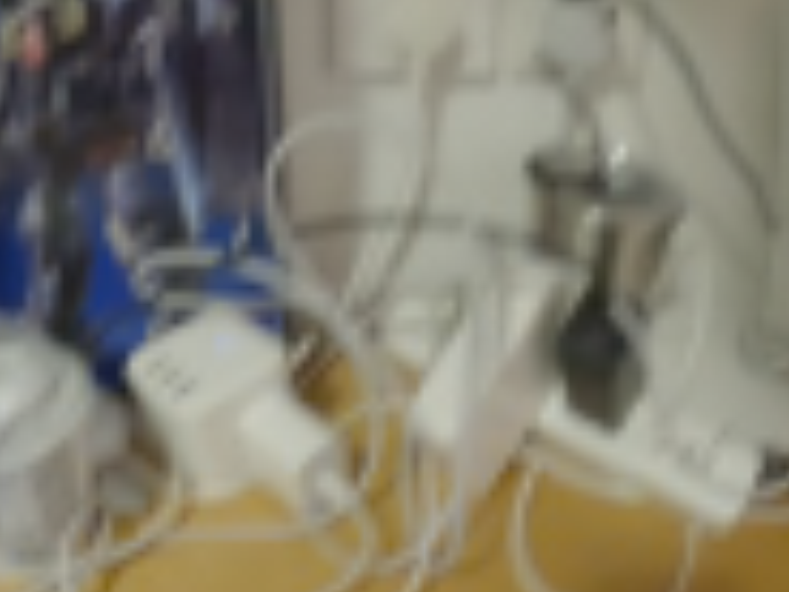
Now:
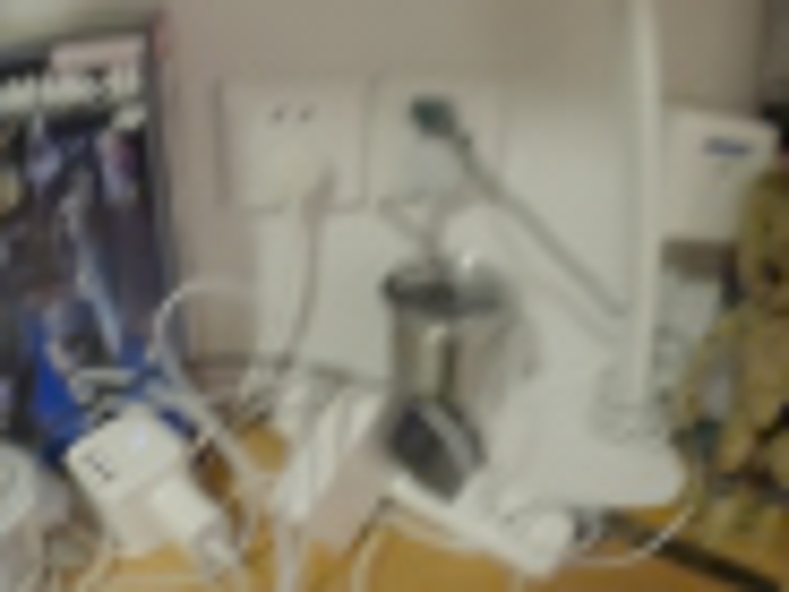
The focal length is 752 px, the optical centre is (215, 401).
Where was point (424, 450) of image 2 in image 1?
[602, 358]
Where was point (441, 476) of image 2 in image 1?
[608, 399]
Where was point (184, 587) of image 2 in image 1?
[280, 540]
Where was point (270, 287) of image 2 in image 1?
[379, 176]
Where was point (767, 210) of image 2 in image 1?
out of view
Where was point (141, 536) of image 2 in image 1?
[222, 473]
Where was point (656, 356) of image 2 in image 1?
out of view
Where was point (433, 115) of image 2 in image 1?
out of view
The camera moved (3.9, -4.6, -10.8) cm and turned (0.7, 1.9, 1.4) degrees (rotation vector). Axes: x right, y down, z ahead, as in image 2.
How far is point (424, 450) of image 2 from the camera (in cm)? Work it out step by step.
Same point in image 1: (602, 358)
Lens distortion: too large to triangulate
Depth ≈ 40.2 cm
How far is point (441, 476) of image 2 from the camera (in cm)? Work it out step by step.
Same point in image 1: (608, 399)
Lens distortion: too large to triangulate
Depth ≈ 41.3 cm
